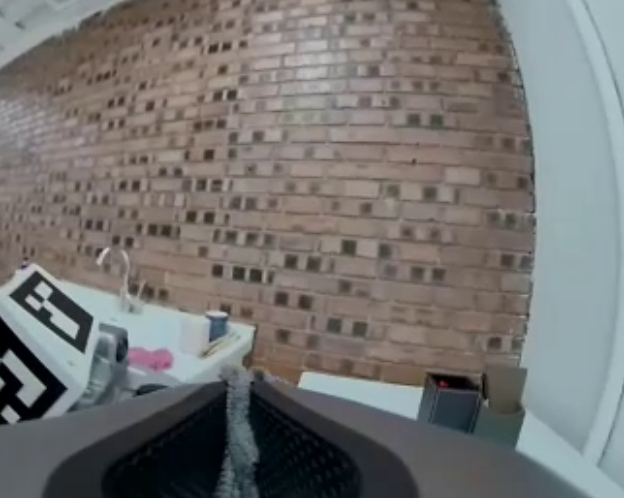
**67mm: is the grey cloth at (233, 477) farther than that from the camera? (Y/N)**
Y

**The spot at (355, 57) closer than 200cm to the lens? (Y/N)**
Y

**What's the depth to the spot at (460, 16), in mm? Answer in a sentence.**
In this image, the depth of the spot at (460, 16) is roughly 824mm.

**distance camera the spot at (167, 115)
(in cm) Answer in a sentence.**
The camera sees the spot at (167, 115) at a depth of 98.0cm.

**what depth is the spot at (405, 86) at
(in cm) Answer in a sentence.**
The spot at (405, 86) appears at a camera distance of 85.2cm.

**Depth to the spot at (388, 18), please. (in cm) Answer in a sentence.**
The camera is separated from the spot at (388, 18) by 86.3cm.

